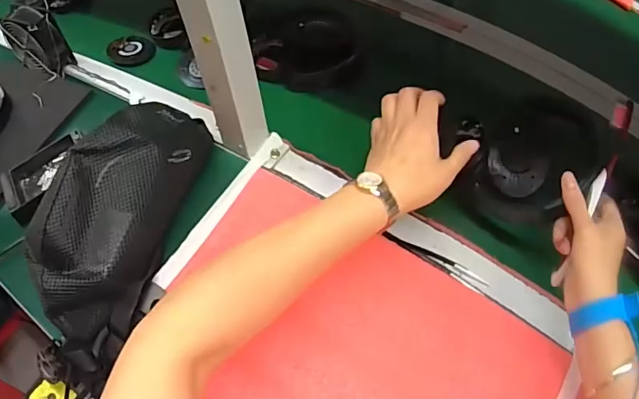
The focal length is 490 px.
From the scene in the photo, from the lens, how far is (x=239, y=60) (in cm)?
46.0

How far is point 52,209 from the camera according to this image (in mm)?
411

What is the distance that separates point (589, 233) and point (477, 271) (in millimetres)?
131

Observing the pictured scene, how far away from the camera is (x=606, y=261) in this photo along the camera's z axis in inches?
14.47

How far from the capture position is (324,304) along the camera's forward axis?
453 millimetres

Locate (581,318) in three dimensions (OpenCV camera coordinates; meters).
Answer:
(0.233, 0.091, 0.370)

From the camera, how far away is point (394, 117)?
462 mm

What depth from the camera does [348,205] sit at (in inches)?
15.53

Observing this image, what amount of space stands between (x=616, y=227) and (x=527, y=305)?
124 millimetres

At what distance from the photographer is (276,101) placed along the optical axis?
61.0 centimetres

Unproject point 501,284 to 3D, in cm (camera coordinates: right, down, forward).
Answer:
(18.8, 7.9, 46.4)

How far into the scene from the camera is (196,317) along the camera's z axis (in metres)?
0.320

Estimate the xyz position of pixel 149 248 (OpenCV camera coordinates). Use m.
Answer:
(-0.168, 0.048, 0.463)

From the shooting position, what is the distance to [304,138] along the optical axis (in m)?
0.579

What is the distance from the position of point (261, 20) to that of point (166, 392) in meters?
0.545
